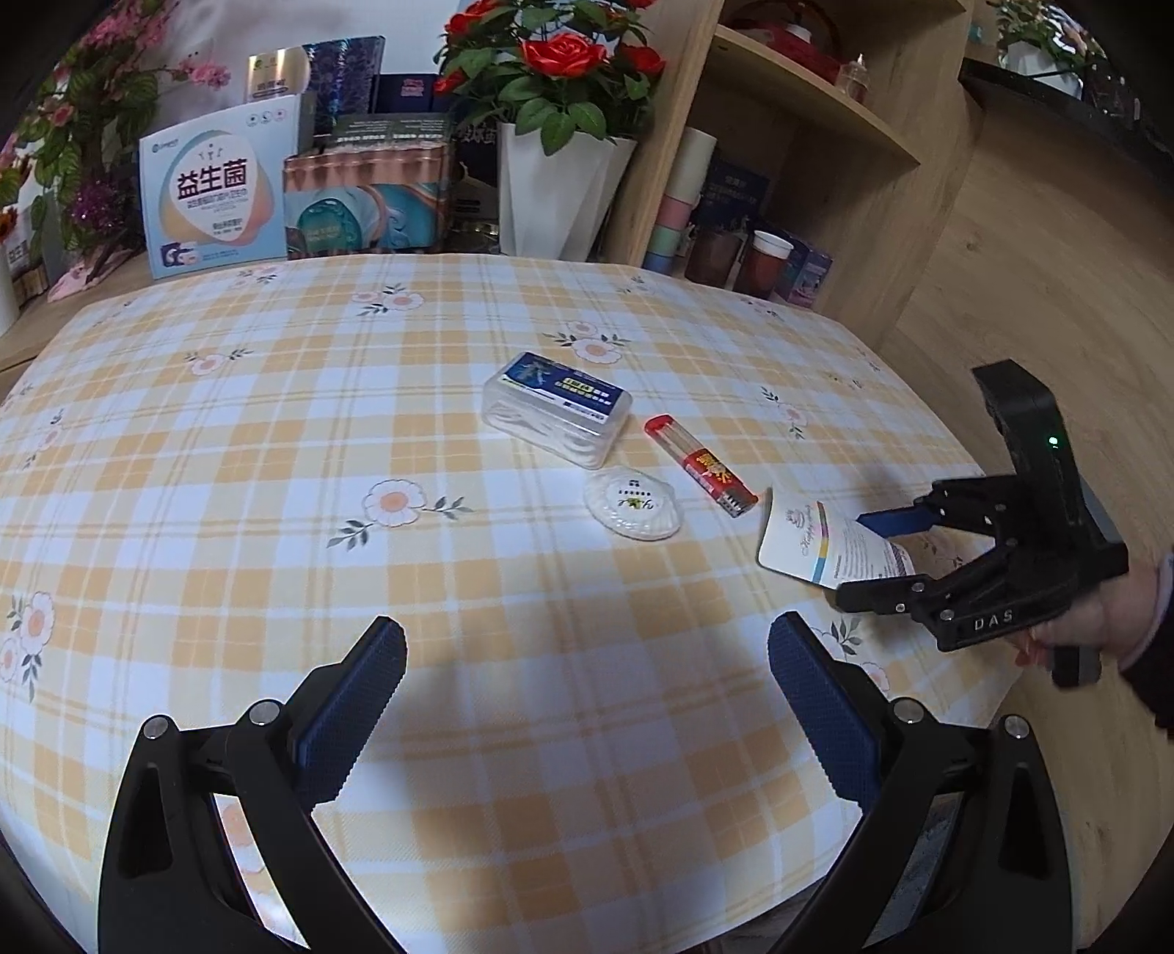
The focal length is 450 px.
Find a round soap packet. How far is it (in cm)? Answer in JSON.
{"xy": [629, 501], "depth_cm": 22.3}
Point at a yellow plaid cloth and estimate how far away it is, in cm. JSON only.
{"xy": [246, 465], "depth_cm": 19.6}
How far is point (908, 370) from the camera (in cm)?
64.6
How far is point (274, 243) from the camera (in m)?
0.433
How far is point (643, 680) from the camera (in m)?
0.174
